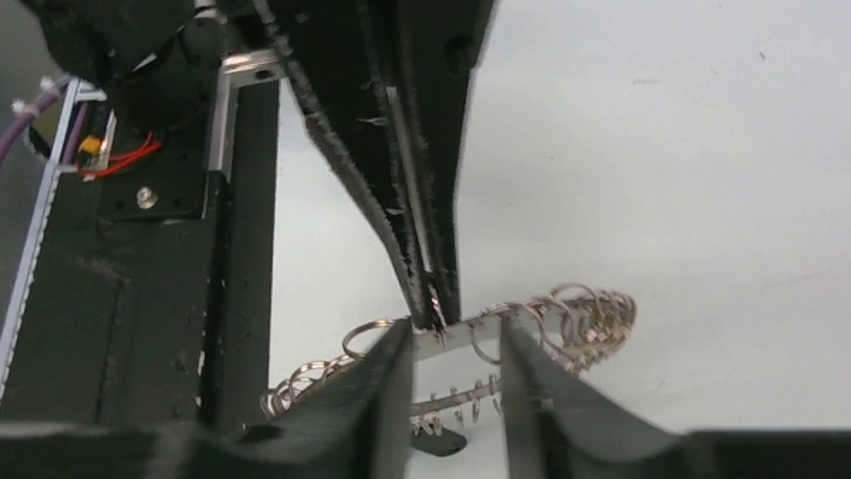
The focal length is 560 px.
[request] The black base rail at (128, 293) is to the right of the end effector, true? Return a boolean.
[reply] False
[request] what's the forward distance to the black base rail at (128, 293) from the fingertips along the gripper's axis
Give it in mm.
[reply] 139
